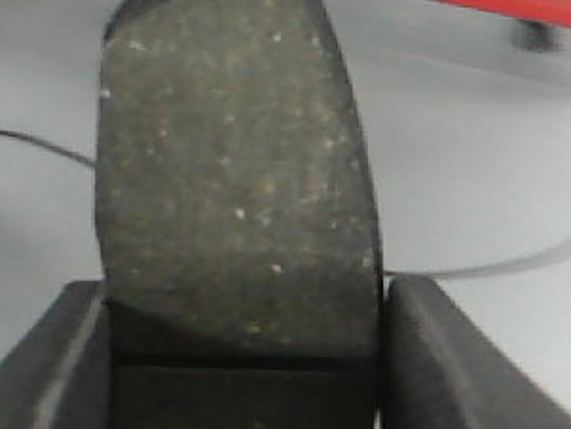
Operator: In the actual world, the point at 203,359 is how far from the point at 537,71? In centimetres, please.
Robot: 147.7 centimetres.
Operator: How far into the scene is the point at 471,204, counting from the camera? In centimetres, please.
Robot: 137.1 centimetres.
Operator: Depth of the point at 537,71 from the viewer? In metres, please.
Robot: 1.519 metres.
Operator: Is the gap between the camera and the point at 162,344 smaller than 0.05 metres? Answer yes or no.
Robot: No.
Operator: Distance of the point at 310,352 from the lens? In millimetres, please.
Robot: 125 millimetres.
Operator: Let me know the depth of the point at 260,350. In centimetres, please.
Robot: 12.5 centimetres.
